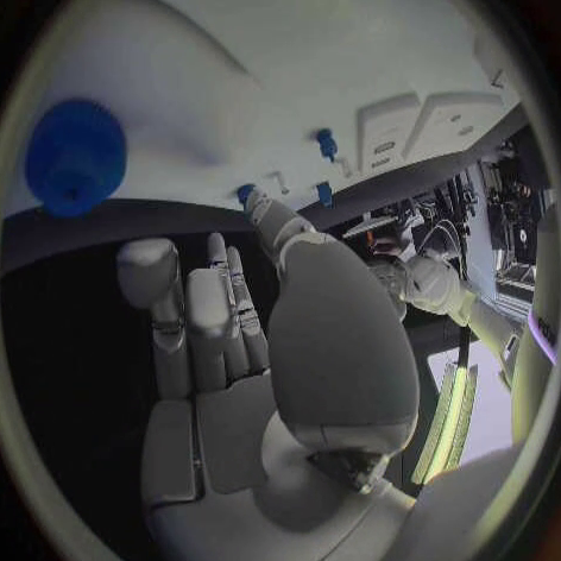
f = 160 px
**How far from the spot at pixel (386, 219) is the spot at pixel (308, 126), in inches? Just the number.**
62

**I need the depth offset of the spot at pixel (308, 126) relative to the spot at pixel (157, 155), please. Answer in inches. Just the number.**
1

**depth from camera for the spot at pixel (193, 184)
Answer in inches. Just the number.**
5

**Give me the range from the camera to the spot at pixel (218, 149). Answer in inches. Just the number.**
4

